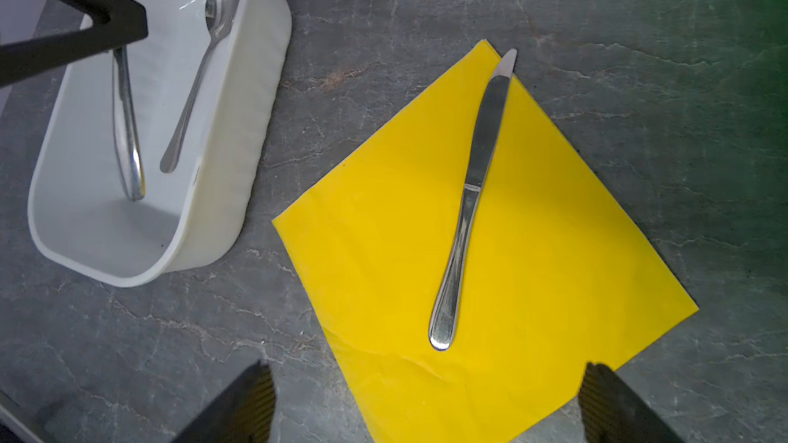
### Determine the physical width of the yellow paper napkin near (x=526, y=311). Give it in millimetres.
201 millimetres.

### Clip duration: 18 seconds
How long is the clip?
18 seconds

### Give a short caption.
Table knife on a yellow napkin

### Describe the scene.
A metal table knife lies on a yellow napkin on a dark grey, veined surface. To the upper left is a white container holding some metal cutlery. Dark, blurry parts, likely of the gripper, show at the bottom edge.

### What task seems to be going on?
Setting out or sorting cutlery

